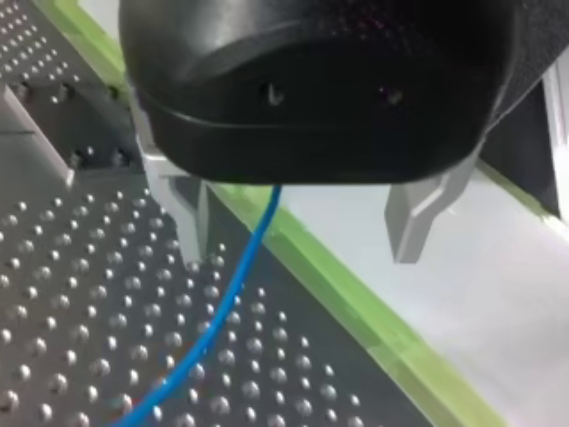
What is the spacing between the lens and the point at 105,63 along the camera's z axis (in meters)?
0.470

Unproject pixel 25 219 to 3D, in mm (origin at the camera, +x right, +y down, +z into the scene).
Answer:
(-139, 3, 284)

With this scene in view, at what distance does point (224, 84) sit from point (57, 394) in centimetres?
18.8

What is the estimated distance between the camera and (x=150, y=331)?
0.263 m

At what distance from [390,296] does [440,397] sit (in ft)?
0.259

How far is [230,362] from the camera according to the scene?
0.889ft

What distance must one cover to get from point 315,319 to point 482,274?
0.665 feet

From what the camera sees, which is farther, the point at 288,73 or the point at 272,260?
the point at 272,260

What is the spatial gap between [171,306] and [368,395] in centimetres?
11.6

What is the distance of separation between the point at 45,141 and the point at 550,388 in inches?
14.58

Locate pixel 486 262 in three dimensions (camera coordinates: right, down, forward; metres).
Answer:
(0.176, 0.043, 0.481)

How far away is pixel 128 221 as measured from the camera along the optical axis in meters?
0.318

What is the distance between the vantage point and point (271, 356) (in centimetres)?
28.2

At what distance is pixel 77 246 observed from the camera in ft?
0.934

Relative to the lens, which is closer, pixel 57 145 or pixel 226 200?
pixel 57 145

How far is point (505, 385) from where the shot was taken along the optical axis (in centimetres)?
35.1

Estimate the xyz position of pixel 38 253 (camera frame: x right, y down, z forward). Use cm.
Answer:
(-12.5, 2.0, 27.0)

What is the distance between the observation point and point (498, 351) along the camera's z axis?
1.241 ft

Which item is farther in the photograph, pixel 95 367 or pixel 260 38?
pixel 95 367

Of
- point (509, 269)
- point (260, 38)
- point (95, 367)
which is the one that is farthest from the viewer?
point (509, 269)

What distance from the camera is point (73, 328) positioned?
0.800 ft

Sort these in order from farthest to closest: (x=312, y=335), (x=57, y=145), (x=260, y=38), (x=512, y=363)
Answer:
(x=512, y=363)
(x=57, y=145)
(x=312, y=335)
(x=260, y=38)

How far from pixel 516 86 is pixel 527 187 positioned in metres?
0.185
